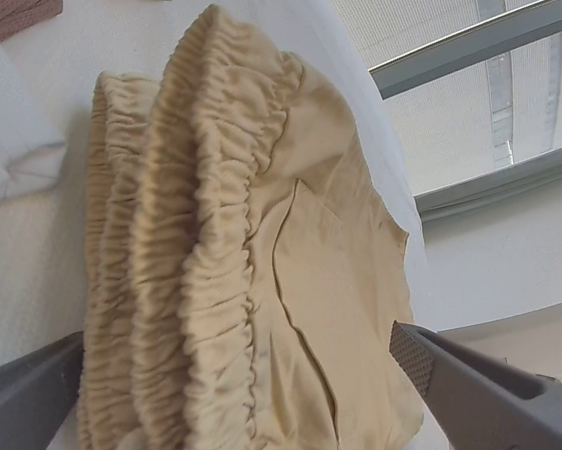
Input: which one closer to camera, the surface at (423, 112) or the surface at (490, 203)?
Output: surface at (423, 112)
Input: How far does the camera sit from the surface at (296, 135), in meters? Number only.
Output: 0.1
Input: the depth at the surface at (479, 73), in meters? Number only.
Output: 1.2
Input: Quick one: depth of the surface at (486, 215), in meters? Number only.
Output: 1.8
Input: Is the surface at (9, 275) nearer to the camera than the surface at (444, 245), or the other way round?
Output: surface at (9, 275)
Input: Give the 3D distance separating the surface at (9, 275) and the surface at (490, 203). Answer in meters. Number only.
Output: 2.3
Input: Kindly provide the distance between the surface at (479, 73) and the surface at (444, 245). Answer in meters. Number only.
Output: 1.1
